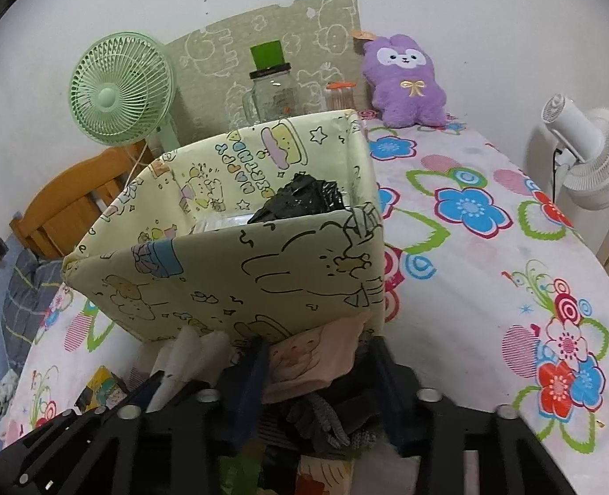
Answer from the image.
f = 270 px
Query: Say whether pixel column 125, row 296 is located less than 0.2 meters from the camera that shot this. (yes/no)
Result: yes
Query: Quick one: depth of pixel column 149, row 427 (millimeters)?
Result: about 58 millimeters
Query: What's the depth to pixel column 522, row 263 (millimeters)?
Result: about 166 millimeters
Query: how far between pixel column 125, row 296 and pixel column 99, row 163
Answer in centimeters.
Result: about 69.5 centimeters
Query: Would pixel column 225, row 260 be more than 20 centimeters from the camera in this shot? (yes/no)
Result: no
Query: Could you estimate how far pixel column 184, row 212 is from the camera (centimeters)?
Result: about 25.9 centimeters
